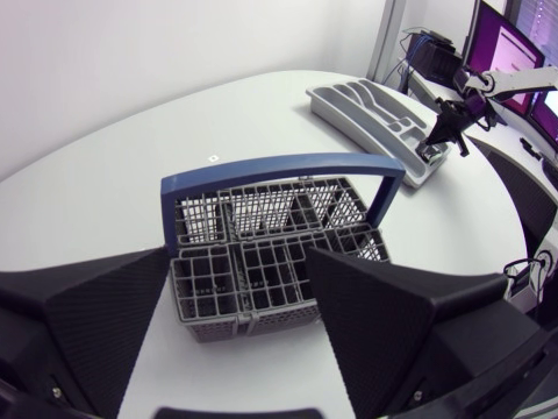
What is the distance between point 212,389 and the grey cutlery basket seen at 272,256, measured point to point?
I get 18.1 centimetres.
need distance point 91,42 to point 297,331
Around 64.9 centimetres, point to point.
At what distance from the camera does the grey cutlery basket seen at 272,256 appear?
Its depth is about 25.3 centimetres.
